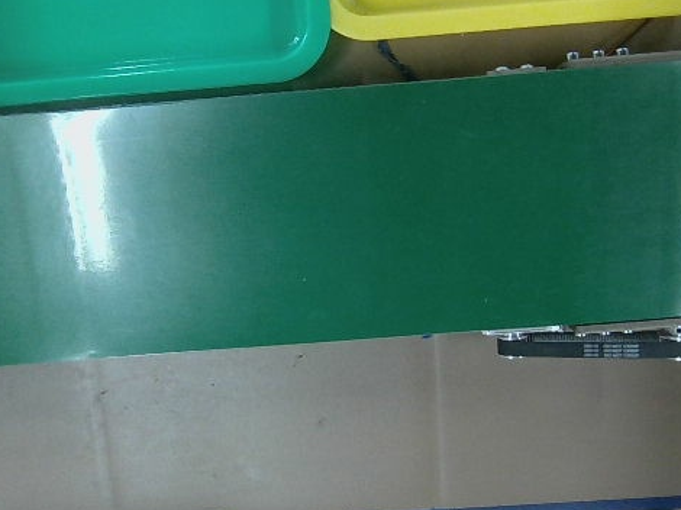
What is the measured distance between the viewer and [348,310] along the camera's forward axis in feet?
1.325

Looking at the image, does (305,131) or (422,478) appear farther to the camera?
(422,478)

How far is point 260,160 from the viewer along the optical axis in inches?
15.61

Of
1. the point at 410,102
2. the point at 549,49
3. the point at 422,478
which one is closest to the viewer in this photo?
the point at 410,102

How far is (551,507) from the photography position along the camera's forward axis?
0.490m

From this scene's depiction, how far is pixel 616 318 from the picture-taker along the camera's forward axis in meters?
0.394

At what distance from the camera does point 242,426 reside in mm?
497

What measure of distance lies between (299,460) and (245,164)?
230 millimetres

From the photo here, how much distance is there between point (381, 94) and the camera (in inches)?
15.24

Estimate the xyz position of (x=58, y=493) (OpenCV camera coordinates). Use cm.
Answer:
(-21.2, 18.0, 51.3)

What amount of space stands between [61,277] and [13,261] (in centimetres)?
3.0

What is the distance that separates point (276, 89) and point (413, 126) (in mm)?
113

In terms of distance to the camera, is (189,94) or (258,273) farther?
(189,94)

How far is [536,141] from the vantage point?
38.4 cm

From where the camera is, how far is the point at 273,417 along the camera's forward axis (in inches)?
19.47

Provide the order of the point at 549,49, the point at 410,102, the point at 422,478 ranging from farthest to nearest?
the point at 422,478
the point at 549,49
the point at 410,102

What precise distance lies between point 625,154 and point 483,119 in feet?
0.280

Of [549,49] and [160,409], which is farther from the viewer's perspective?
[160,409]

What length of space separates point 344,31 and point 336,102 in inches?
2.56

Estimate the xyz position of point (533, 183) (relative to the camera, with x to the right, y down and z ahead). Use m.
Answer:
(0.113, -0.042, 0.388)

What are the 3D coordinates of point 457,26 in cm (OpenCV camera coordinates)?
(7.4, -14.4, 42.5)

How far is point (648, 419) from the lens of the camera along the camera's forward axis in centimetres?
47.6

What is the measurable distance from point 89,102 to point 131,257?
120 millimetres
